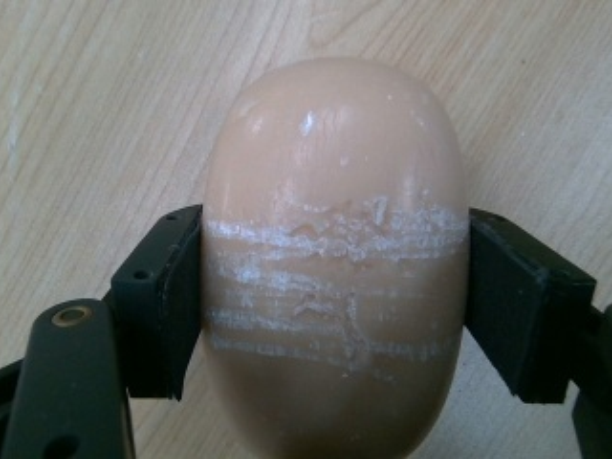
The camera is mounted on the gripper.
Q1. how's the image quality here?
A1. a bit soft and grainy

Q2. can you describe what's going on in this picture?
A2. a black two-jaw gripper is holding a smooth, rounded tan object from both sides. the object has some pale scuffs across it, and there's a light wood-grain surface underneath.

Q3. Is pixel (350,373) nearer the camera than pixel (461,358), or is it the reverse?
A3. Pixel (350,373)

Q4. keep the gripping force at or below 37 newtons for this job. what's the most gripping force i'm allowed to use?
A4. you can use up to 37 newtons.

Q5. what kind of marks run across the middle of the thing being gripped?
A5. rough whitish scuffed bands

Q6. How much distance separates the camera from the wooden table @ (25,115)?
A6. 10.9 cm

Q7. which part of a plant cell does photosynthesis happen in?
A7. the chloroplasts

